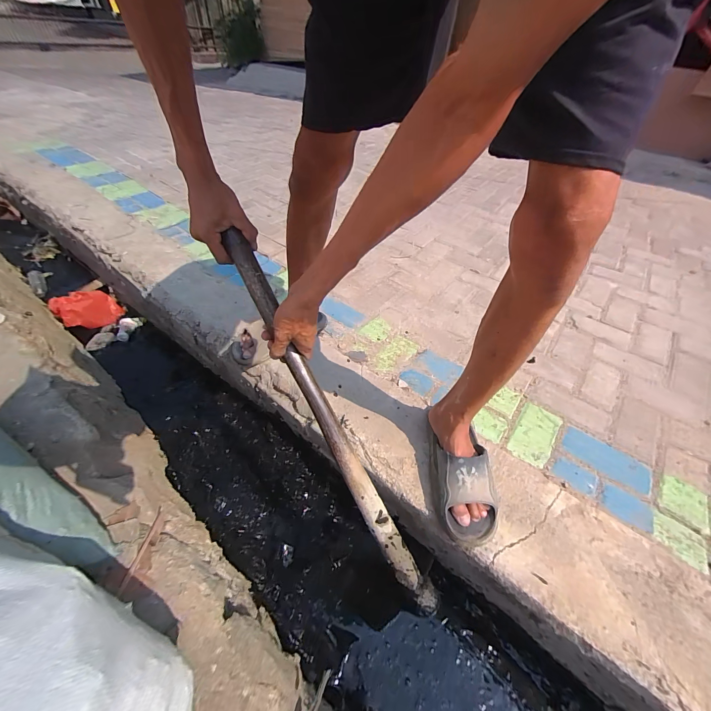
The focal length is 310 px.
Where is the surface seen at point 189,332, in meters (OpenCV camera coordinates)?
(-0.569, -0.077, 1.082)

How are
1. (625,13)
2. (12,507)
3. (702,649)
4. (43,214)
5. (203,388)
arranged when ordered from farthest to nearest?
1. (43,214)
2. (203,388)
3. (702,649)
4. (12,507)
5. (625,13)

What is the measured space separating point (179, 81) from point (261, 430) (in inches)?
33.51

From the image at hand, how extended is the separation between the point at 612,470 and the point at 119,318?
6.103 feet

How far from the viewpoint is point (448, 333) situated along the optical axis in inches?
42.78

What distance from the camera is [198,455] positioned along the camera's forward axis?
98.0 cm

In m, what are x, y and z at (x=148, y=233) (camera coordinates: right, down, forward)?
(-0.891, -0.522, 1.353)

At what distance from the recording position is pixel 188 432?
3.398ft

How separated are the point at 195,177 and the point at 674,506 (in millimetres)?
1157

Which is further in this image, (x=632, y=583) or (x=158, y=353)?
(x=158, y=353)

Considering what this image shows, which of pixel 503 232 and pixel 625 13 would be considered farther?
pixel 503 232

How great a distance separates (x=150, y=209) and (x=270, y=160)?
850 millimetres

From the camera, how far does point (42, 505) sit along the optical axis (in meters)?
0.374

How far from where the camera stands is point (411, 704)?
67.5 centimetres

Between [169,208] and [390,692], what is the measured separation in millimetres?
1965

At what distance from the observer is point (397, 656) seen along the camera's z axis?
724 millimetres

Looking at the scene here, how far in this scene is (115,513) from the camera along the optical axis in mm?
452

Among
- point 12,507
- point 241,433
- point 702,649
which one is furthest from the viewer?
point 241,433

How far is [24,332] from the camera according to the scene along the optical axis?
2.407ft

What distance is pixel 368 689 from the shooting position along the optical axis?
0.680m

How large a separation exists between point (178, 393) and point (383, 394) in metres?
0.775

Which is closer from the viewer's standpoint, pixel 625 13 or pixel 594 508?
pixel 625 13

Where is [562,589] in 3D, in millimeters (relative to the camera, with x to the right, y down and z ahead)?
(373, 423, 569)
